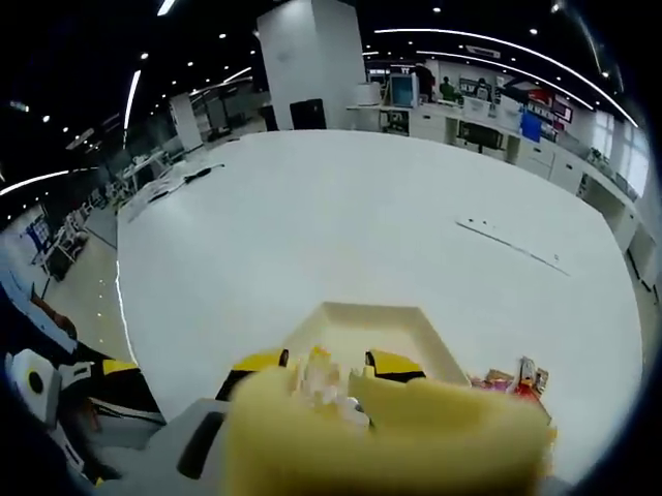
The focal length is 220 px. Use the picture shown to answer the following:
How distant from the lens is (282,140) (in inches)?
42.34

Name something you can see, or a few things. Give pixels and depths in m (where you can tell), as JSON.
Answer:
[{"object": "tray", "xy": [414, 331], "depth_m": 0.229}, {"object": "pale crinkled wrapper", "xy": [321, 380]}]

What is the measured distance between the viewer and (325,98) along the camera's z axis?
7.130 feet

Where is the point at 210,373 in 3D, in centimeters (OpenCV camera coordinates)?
(-15.4, 15.9, 22.7)

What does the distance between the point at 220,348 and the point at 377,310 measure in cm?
21.5

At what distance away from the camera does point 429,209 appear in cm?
42.5

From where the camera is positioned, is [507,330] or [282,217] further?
[282,217]

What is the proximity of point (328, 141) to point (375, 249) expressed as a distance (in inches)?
29.74

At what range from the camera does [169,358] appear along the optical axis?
0.792 ft

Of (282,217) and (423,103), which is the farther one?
(423,103)

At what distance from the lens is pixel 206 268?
38.0 cm

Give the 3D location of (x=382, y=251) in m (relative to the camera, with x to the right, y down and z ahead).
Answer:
(0.091, -0.003, 0.353)

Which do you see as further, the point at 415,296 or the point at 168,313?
the point at 168,313

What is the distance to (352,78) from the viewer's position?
227.8 cm

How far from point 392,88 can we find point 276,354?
2.566m

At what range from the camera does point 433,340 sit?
204mm

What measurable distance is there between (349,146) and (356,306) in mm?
754

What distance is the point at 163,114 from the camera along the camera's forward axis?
3.589m
